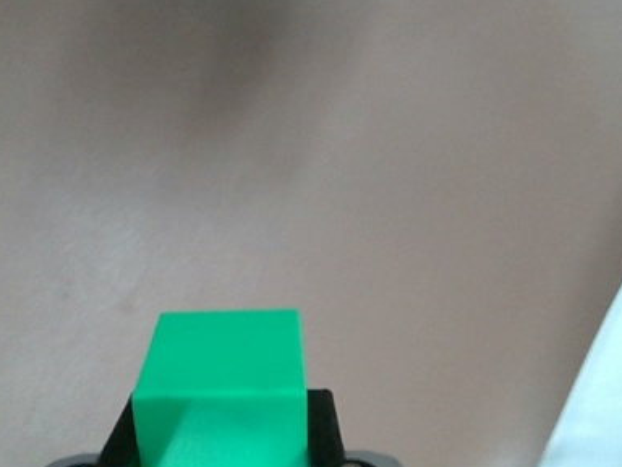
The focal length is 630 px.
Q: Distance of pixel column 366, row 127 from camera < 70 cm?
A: Yes
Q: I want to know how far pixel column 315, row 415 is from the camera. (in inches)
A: The depth is 6 in.
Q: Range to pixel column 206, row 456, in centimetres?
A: Maybe 12 cm.
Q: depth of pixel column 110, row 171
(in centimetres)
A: Its depth is about 32 cm.
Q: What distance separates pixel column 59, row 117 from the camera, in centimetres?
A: 31 cm from the camera.
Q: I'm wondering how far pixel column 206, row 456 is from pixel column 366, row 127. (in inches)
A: Roughly 10 in.
